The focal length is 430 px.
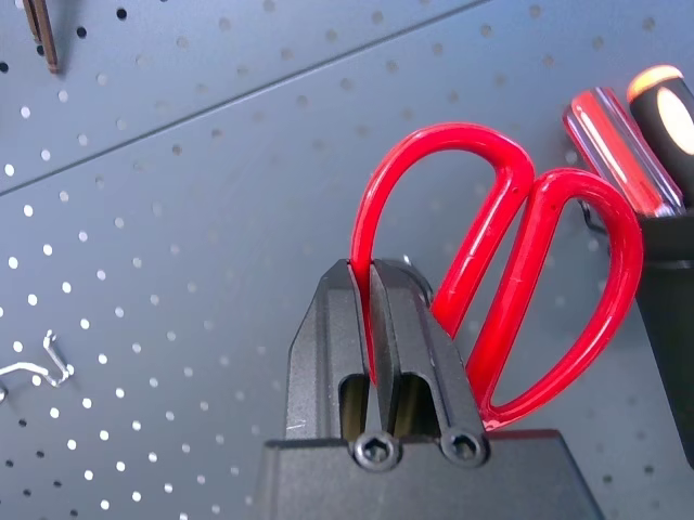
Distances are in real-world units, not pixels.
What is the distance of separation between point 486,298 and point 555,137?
88mm

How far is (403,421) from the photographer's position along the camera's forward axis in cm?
8.8

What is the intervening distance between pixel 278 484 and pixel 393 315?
0.05 m

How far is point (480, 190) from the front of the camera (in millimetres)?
218

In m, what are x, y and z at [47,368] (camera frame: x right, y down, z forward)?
(-0.188, 0.067, 0.268)

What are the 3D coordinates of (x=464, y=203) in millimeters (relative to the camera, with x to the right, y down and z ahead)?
(62, -31, 220)

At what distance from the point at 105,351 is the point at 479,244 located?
23.9cm

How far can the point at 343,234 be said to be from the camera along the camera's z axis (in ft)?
0.76

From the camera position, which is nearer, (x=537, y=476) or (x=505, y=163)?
(x=537, y=476)

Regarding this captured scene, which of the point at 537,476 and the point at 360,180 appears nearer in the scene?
the point at 537,476

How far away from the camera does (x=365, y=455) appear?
0.202 ft

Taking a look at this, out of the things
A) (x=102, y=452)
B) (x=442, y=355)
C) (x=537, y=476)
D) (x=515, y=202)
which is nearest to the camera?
(x=537, y=476)

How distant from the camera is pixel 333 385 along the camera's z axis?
0.261 feet

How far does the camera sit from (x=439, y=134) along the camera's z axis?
0.424ft

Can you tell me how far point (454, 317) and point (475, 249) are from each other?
0.02 meters

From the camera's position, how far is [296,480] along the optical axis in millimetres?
57

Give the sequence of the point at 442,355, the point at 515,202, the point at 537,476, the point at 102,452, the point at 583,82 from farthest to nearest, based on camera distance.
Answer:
the point at 102,452 → the point at 583,82 → the point at 515,202 → the point at 442,355 → the point at 537,476

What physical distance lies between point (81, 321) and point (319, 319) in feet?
0.74

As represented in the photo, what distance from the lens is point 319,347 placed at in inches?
3.54

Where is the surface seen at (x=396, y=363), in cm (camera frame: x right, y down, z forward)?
(1.0, 2.0, 8.7)

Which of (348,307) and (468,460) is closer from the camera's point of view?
(468,460)

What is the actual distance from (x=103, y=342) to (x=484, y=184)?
0.24 metres

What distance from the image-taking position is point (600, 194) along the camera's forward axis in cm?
13.2
